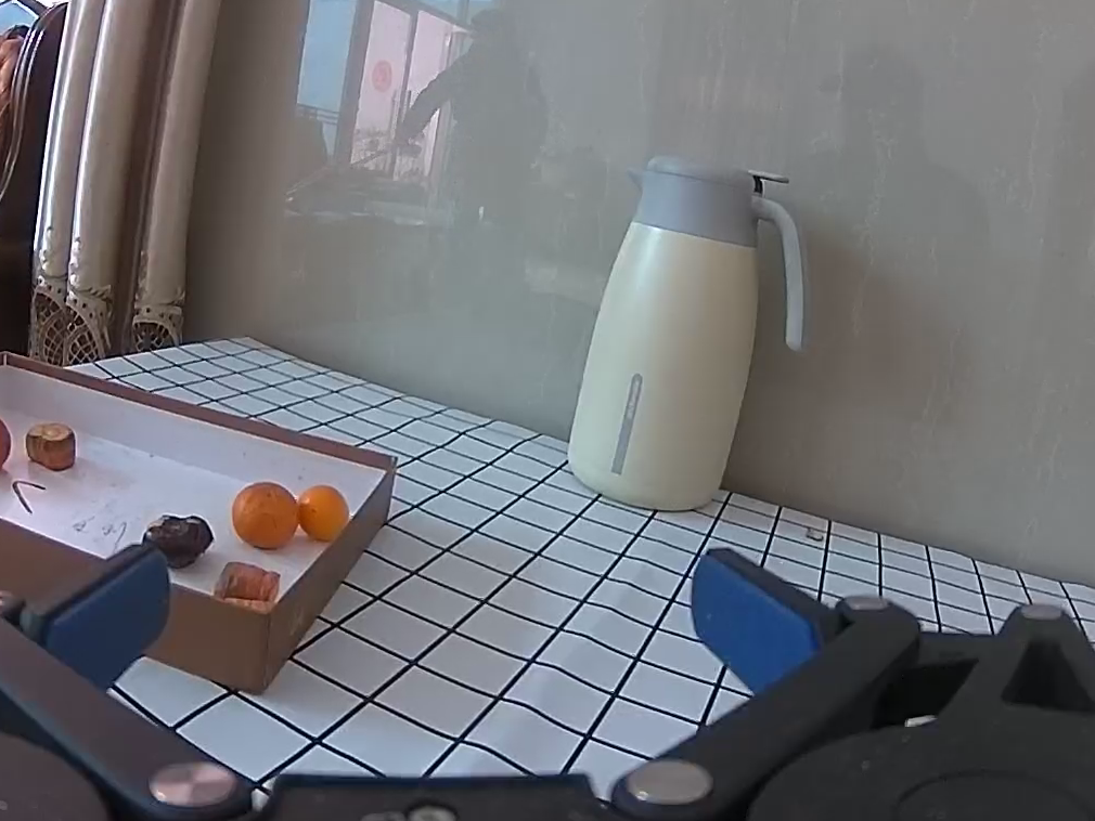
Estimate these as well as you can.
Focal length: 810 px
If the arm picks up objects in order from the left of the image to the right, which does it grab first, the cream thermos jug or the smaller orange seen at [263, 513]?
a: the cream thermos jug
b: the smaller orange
b

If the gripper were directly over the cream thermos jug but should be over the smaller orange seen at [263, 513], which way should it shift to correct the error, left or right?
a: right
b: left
b

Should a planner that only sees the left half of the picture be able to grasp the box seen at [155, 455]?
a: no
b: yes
b

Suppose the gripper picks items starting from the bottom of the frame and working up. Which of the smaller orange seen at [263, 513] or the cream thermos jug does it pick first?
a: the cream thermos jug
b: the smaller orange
b

